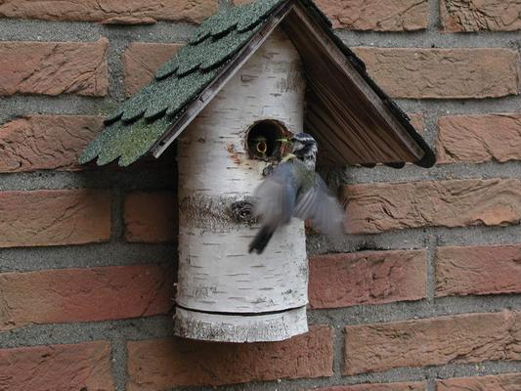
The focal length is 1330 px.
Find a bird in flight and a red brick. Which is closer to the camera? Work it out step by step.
Bird in flight: pixel (295, 195), depth ≈ 123.4 cm
Red brick: pixel (227, 361), depth ≈ 137.2 cm
Comparison: 123.4 < 137.2
Answer: bird in flight
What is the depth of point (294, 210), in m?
1.24
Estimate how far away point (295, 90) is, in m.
1.27
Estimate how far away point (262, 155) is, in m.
1.25
